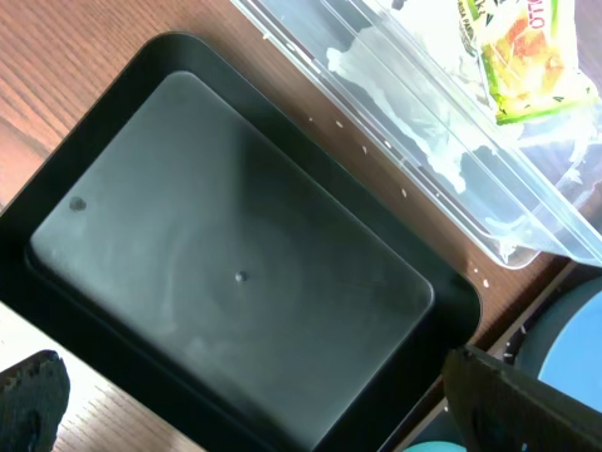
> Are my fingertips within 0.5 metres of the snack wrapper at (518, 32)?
Yes
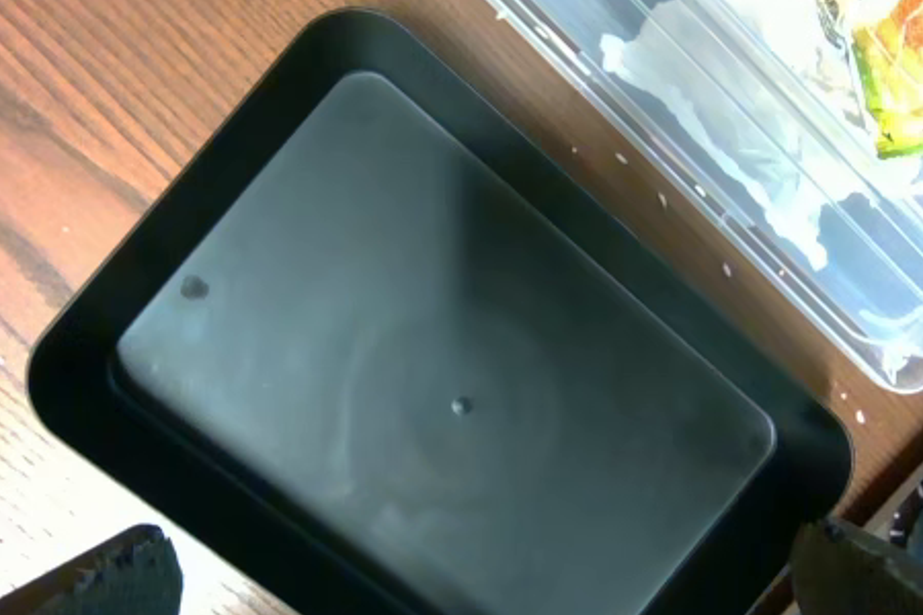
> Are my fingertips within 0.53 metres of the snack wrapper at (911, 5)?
Yes
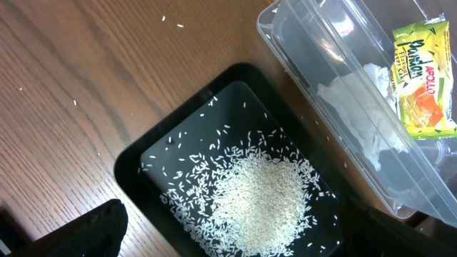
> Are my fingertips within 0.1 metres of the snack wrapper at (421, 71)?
No
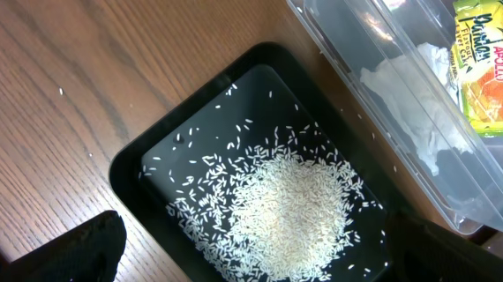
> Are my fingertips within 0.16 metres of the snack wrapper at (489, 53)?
No
